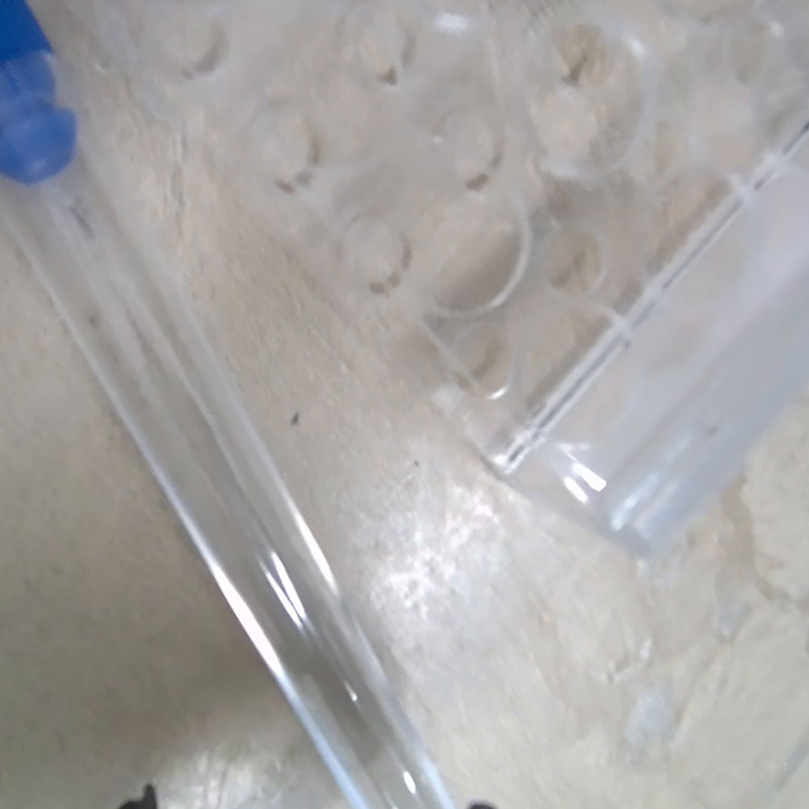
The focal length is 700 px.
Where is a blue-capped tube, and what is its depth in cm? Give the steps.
Location: (205, 460)
Edge pixels: (161, 488), (258, 436)
Size in pixels = √((258 − 161)² + (488 − 436)²) = 110 px
Physical size ≈ 1.6 cm
Distance = focal length × physical size ÷ size in pixels = 700 × 1.6 ÷ 110 = 10.2 cm
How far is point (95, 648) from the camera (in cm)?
10.8
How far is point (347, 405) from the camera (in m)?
0.11
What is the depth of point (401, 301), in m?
0.11
